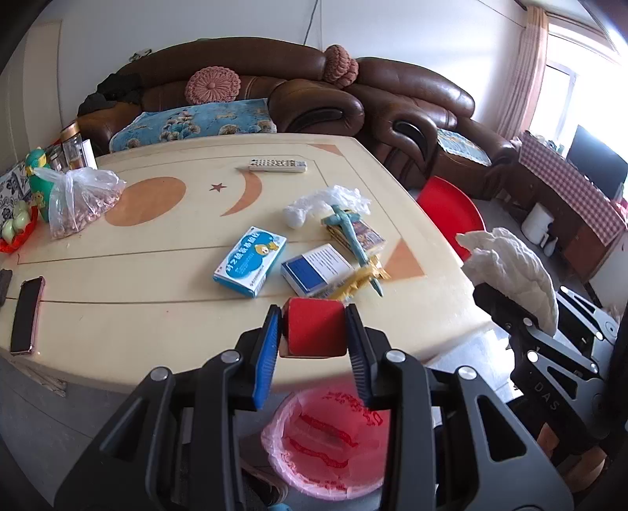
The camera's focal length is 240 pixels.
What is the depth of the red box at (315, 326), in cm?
11.2
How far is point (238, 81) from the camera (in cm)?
124.4
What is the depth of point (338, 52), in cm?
134.0
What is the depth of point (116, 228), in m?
0.359
